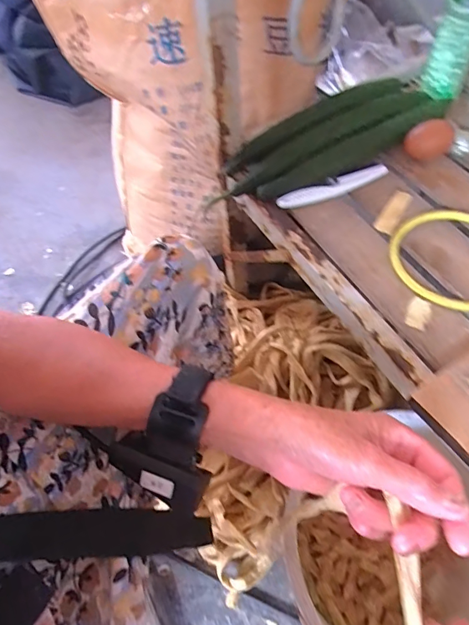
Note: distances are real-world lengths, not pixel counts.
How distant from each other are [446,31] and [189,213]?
0.437 metres

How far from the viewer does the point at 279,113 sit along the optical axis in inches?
23.33

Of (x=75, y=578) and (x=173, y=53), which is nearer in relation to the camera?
(x=75, y=578)

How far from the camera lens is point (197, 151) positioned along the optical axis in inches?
24.48

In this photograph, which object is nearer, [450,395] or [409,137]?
[450,395]

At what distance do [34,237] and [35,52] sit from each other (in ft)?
1.562

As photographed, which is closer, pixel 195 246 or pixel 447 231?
pixel 195 246

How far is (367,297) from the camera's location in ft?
1.381

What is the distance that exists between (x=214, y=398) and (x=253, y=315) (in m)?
0.517

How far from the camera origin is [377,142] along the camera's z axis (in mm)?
500

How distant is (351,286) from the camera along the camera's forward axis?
43.1 cm

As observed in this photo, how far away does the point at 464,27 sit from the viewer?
48.1 cm

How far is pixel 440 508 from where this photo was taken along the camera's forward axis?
0.233m

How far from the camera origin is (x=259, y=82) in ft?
1.849

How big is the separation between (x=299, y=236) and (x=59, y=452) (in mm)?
313

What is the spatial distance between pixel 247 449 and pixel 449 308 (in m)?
0.258

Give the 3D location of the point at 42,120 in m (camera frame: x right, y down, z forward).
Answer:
(-0.498, -0.498, 1.089)

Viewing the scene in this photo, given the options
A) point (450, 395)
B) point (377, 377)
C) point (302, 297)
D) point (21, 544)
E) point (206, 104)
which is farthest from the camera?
point (302, 297)

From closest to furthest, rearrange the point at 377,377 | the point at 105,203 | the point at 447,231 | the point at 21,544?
the point at 21,544 → the point at 447,231 → the point at 377,377 → the point at 105,203

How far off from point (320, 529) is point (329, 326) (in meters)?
0.312

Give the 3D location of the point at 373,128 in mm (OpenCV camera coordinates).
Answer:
(167, -220, 502)

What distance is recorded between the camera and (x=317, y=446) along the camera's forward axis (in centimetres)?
24.7

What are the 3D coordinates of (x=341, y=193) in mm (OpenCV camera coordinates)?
(125, -139, 490)
